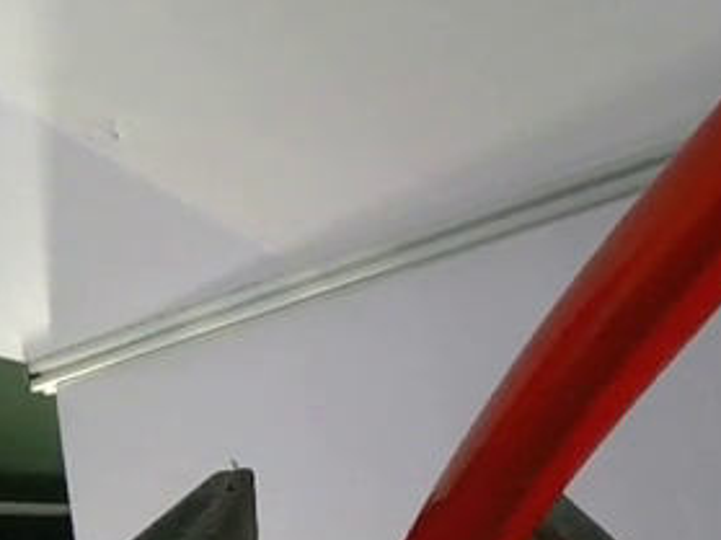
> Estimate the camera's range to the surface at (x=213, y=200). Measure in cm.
82.8 cm from the camera.
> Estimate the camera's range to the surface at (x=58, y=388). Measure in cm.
110.9 cm from the camera.
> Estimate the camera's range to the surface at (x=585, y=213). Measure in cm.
92.9 cm from the camera.
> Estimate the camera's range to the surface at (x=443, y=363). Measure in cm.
95.2 cm from the camera.
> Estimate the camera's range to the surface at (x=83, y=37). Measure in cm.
59.3 cm from the camera.
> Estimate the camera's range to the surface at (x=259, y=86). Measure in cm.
67.8 cm from the camera.
